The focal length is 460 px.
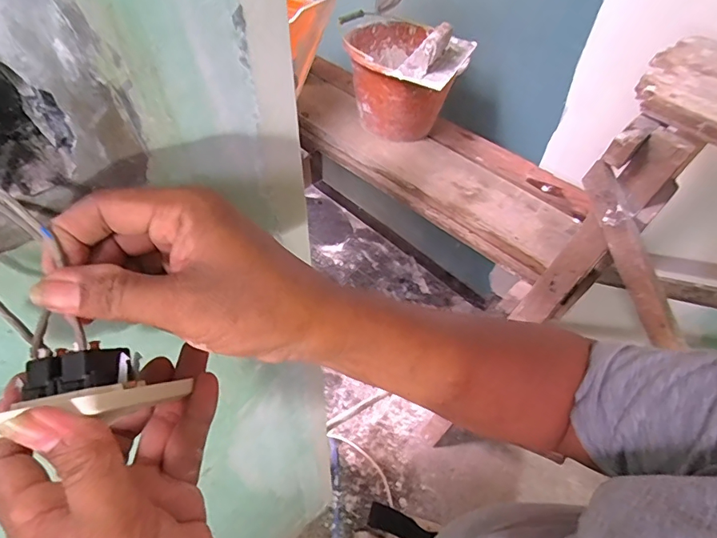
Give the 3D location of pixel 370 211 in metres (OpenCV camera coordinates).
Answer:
(0.053, -0.260, 2.096)

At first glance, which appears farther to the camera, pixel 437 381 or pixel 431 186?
pixel 431 186

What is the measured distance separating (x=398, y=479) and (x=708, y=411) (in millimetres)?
1240

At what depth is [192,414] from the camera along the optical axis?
9.62 inches

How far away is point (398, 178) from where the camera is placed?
1.062m

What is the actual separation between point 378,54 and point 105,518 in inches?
47.37

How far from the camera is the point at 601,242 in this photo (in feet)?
2.480

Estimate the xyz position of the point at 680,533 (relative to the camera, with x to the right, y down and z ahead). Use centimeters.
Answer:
(13.8, 11.4, 19.8)

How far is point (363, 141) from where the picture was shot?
1158 millimetres

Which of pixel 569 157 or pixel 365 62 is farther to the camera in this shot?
pixel 569 157

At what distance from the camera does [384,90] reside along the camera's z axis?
3.343 ft

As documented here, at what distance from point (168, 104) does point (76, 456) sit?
179 millimetres

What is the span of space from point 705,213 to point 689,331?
0.368 meters

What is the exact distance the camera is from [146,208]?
0.225m

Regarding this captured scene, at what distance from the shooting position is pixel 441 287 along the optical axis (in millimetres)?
1938

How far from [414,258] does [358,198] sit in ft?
1.246

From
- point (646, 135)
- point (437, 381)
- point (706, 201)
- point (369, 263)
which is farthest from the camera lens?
point (369, 263)

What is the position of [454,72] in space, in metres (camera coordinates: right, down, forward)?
(0.206, -0.424, 0.995)

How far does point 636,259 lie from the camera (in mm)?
681

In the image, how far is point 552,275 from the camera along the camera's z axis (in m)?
0.836

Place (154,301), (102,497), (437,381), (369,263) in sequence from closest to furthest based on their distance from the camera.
(102,497)
(154,301)
(437,381)
(369,263)

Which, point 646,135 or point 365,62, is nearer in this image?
point 646,135

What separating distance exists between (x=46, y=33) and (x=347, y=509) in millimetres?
1347
